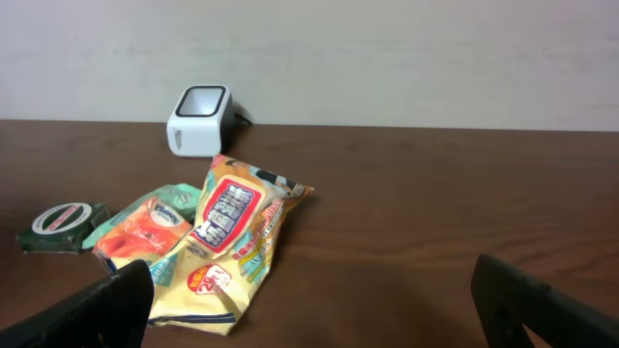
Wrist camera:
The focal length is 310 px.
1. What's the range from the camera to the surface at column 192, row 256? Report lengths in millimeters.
Approximately 261 mm.
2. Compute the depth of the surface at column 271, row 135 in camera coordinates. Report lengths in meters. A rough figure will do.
Approximately 0.56 m.
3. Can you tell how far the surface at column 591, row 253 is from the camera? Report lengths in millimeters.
Approximately 306 mm.
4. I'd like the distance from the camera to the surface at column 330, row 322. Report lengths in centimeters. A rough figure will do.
Approximately 26 cm.
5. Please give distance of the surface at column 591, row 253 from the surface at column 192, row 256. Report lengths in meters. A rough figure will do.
Approximately 0.38 m.
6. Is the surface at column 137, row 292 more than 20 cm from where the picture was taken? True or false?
False.
